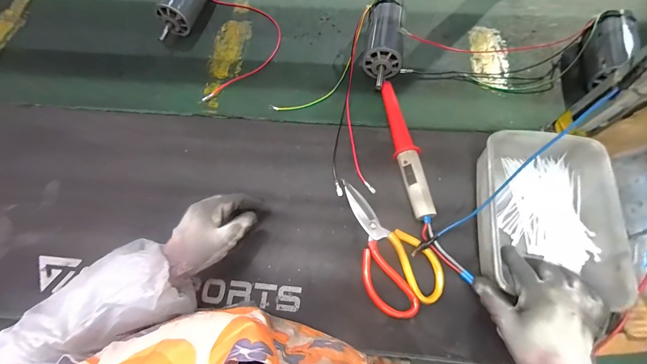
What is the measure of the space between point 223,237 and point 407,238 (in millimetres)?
249

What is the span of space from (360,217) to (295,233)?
101 mm

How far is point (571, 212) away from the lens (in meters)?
0.40

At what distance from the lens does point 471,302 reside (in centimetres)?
37.0

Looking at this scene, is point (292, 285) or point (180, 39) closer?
point (292, 285)

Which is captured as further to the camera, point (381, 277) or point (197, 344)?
point (381, 277)

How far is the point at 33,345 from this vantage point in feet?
0.78

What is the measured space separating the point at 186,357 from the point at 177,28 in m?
0.61

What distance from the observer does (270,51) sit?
22.92 inches

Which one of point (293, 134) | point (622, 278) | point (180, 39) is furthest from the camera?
point (180, 39)

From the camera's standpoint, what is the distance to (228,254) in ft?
1.38

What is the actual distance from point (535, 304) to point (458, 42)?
511 mm

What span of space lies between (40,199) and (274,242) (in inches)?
15.09

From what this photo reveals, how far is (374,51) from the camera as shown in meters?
0.49

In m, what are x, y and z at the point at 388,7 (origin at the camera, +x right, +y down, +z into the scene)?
(0.125, -0.334, 0.541)

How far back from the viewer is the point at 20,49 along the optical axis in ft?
2.09

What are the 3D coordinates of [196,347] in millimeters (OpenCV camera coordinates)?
(-102, 132, 226)

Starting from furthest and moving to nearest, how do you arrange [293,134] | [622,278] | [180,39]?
[180,39] → [293,134] → [622,278]

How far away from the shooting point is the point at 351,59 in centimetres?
53.9

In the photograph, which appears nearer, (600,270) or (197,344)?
(197,344)

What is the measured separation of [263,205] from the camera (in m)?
0.40

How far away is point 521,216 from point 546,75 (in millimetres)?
316

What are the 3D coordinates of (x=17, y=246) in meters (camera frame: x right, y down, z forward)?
(-0.462, 0.098, 0.426)
